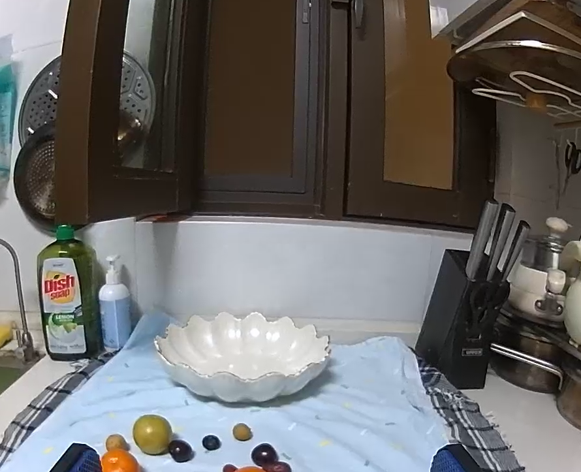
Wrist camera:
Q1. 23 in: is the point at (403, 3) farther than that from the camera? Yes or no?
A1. Yes.

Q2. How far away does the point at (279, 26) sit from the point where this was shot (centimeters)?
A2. It's roughly 87 cm from the lens.

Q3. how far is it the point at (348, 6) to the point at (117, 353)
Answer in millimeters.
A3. 861 mm

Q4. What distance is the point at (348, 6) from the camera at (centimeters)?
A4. 79 cm from the camera.

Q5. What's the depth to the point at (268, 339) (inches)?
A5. The depth is 28 in.

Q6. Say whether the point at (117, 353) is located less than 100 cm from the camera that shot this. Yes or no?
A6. Yes.

